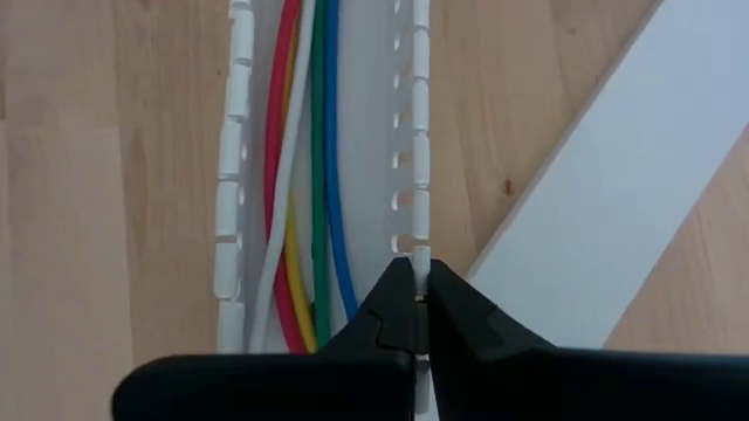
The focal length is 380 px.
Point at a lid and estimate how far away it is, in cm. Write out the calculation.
Position in the image: (633, 186)
Edges: (578, 122), (695, 203)
Span in the image = √((695 − 578)² + (203 − 122)²) = 142 px
Physical span ≈ 5.6 cm
Depth = focal length × physical span / span in the image = 380 × 5.6 / 142 = 15.0 cm
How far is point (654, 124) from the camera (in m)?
0.149
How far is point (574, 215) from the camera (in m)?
0.146
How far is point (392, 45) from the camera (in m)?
0.143
